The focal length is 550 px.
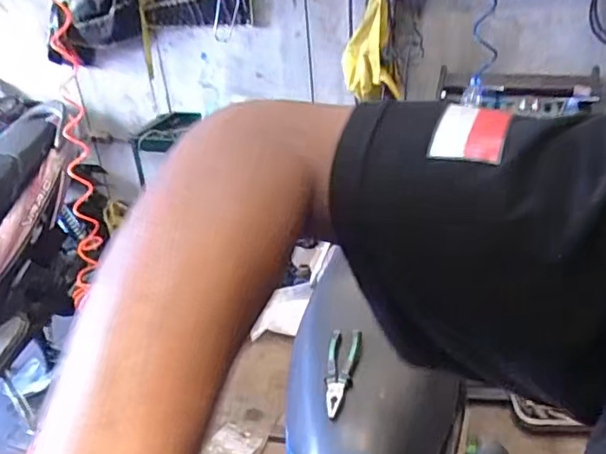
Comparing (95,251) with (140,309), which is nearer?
(140,309)

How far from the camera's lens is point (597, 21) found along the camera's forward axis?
1769 millimetres

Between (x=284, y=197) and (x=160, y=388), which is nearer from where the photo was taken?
(x=160, y=388)

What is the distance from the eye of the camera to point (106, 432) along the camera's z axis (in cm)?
16.3

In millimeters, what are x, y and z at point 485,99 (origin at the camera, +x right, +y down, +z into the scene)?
(630, -440, 1888)

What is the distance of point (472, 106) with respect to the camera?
6.120ft

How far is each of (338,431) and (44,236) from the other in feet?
5.905

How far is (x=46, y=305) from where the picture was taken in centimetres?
227.3

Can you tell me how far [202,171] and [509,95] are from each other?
6.160 feet

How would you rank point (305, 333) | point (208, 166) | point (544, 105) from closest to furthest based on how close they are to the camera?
point (208, 166) < point (305, 333) < point (544, 105)

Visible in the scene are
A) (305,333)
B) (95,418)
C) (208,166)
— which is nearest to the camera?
(95,418)

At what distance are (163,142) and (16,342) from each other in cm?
125.2

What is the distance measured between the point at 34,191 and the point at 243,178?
2.234 meters

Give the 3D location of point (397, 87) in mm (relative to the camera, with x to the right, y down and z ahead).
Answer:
(378, -557, 2198)

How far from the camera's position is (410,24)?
200.4cm

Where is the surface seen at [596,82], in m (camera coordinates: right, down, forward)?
(0.988, -0.487, 1.849)

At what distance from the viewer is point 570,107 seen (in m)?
1.831

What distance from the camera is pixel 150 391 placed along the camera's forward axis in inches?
6.81

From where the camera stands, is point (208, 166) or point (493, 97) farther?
point (493, 97)

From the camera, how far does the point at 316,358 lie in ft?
3.029

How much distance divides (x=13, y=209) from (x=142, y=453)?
2.253 m

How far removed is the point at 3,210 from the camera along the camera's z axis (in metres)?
2.087

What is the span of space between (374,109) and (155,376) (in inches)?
6.24
